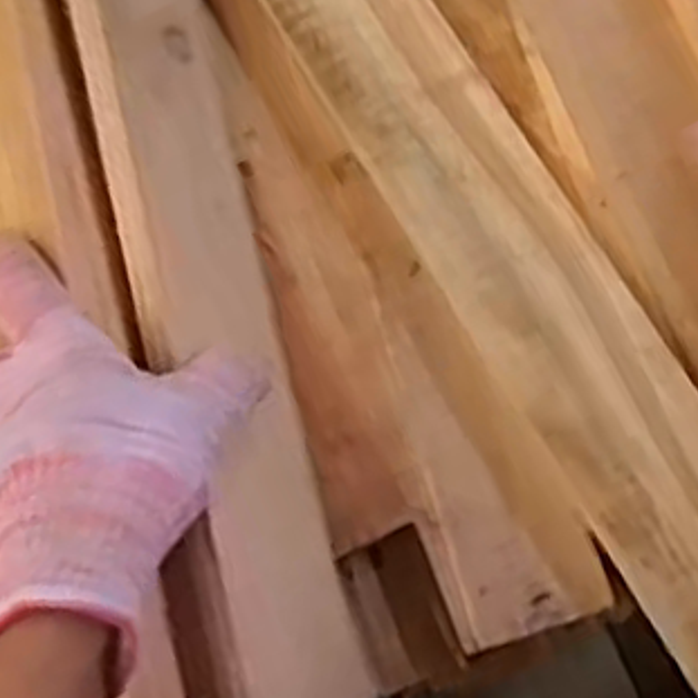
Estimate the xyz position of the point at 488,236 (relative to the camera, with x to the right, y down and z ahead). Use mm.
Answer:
(57, -46, 541)

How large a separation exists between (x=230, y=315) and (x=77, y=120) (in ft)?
0.327

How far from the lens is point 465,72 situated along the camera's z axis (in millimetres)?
555

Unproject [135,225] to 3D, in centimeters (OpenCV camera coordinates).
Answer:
(-8.2, -4.8, 50.8)

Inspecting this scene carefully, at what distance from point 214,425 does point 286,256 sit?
12.5 centimetres

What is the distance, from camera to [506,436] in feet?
1.780

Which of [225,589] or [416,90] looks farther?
[416,90]

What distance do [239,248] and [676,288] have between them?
182mm

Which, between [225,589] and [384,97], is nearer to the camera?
[225,589]

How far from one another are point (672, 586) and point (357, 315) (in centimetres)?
16.2

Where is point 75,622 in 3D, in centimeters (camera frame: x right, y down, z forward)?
(-8.0, 7.9, 39.6)

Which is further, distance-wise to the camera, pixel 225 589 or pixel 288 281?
pixel 288 281

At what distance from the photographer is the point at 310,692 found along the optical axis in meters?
0.489

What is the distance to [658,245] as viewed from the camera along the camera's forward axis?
554 mm

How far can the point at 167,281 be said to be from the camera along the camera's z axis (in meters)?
0.503

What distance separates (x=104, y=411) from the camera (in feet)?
1.432

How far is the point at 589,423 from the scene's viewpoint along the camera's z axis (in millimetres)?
524

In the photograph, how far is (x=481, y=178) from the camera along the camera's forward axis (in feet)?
1.797

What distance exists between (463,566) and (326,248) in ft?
0.463

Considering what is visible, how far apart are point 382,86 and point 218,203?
87 mm

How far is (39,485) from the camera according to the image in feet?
1.381
